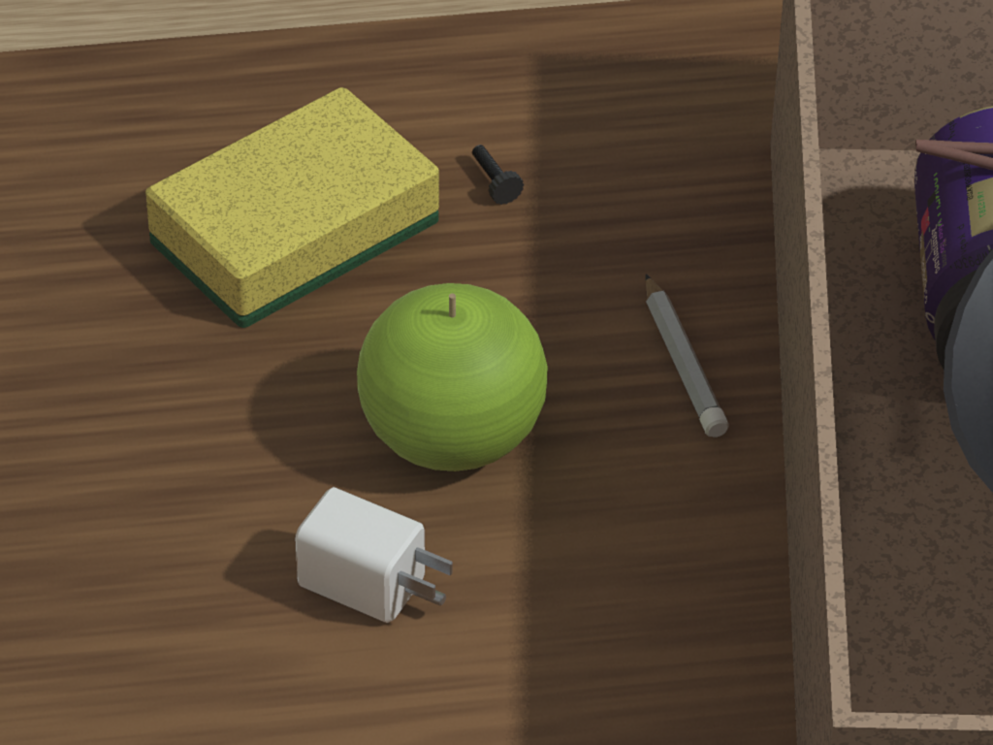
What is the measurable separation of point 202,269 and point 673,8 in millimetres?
262

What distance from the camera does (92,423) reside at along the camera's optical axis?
1371 mm

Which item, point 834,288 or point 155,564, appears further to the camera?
point 834,288

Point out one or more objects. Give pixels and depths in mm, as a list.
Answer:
- bolt (500, 180): 1447 mm
- sponge (292, 207): 1411 mm

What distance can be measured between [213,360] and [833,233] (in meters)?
0.256

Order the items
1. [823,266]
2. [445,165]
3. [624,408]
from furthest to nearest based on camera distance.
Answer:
[445,165] > [624,408] > [823,266]

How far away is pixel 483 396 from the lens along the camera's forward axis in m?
1.312

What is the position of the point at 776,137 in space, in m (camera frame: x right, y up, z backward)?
(0.113, 0.095, -1.449)

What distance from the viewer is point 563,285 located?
1.425m

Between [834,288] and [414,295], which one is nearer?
[414,295]

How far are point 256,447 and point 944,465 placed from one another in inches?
10.31

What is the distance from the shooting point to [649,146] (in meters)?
1.482

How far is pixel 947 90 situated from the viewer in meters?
1.453

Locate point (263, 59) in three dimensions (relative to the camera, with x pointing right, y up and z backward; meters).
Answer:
(-0.099, 0.133, -1.517)

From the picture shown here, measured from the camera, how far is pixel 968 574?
1318 mm

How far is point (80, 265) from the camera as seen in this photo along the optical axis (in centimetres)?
143.1

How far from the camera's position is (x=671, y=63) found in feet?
4.980

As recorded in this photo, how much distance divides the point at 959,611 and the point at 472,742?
0.614 feet
